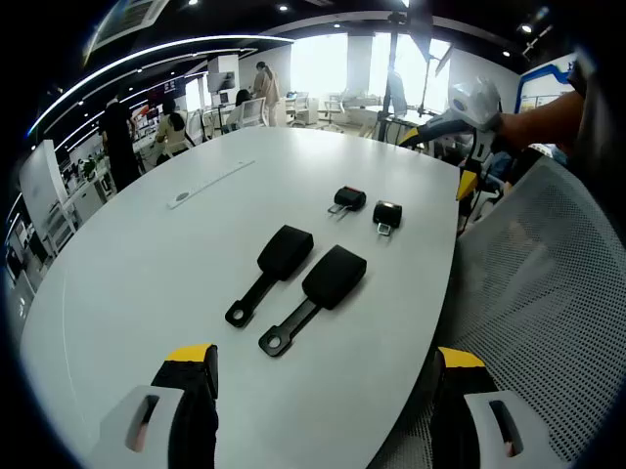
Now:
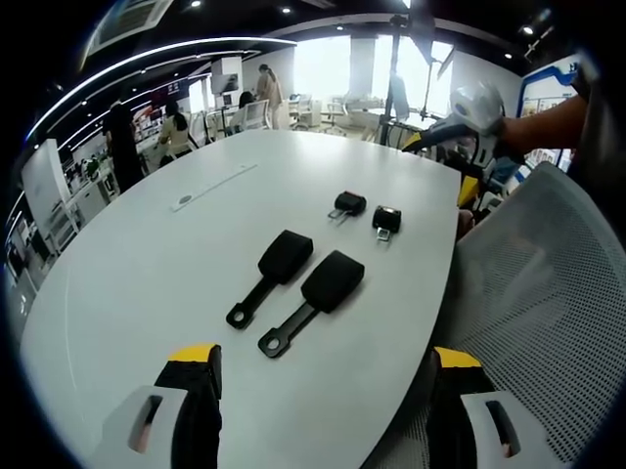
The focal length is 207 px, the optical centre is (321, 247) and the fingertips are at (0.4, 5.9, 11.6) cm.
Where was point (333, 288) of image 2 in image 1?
[335, 284]
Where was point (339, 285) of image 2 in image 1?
[341, 281]
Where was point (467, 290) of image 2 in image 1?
[467, 287]
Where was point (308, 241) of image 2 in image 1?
[308, 236]
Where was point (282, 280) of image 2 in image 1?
[282, 277]
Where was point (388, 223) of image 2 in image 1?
[389, 218]
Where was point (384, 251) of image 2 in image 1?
[386, 246]
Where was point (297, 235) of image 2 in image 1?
[297, 231]
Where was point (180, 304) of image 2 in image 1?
[176, 301]
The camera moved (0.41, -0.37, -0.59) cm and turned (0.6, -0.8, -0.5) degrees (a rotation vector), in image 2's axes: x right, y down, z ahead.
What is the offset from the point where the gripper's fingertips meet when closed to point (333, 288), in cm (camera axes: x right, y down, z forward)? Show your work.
In image 1: (335, 284)
Lens distortion: small
Without the rotation = (335, 284) rotated by (-0.6, 0.8, 0.5) degrees = (338, 286)
Parallax in x = 338 - 333 = 5 px, too small to triangulate
Depth ~ 22.8 cm
Right of the camera = (x - centre x) * depth / focal length = (333 - 321) * 22.8 / 207 = 1.3 cm
Down from the camera = (y - centre y) * depth / focal length = (288 - 247) * 22.8 / 207 = 4.5 cm
Offset = (right, down, depth) - fingertips = (1.3, 4.5, 22.8) - (0.4, 5.9, 11.6) = (0.9, -1.4, 11.2) cm
Between the fingers? no
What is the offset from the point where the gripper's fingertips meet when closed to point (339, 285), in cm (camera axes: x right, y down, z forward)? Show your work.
In image 1: (341, 281)
Lens distortion: small
Without the rotation = (341, 281) rotated by (-0.6, 0.8, 0.5) degrees = (344, 283)
Parallax in x = 344 - 339 = 5 px, too small to triangulate
Depth ~ 23.0 cm
Right of the camera ~ 2.1 cm
Down from the camera ~ 4.4 cm
Offset = (right, down, depth) - fingertips = (2.1, 4.4, 23.0) - (0.4, 5.9, 11.6) = (1.7, -1.5, 11.4) cm
Between the fingers? no
